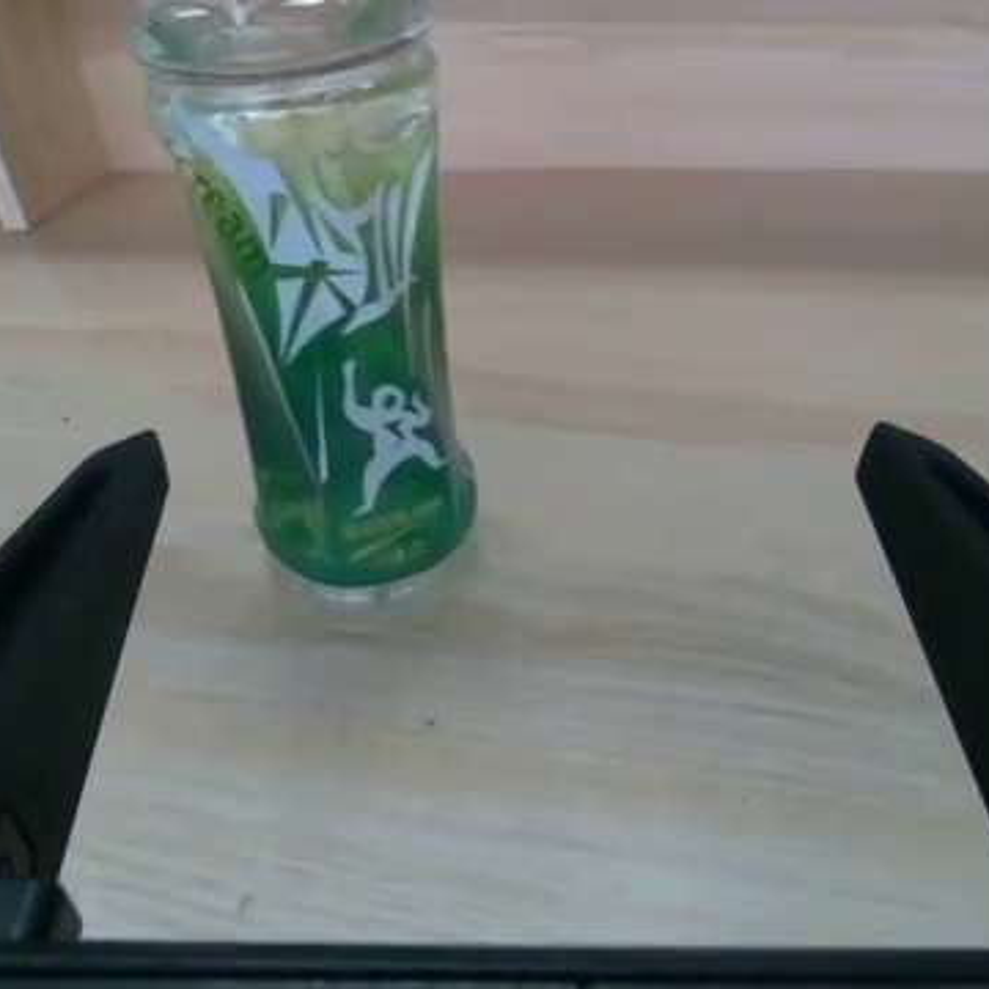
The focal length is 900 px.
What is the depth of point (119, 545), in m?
0.101
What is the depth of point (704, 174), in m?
0.530
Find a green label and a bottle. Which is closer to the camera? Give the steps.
Green label: at (320, 223), depth ≈ 19.3 cm
Bottle: at (295, 81), depth ≈ 17.3 cm
Comparison: 17.3 < 19.3
Closer to the camera: bottle
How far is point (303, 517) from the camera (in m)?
0.252
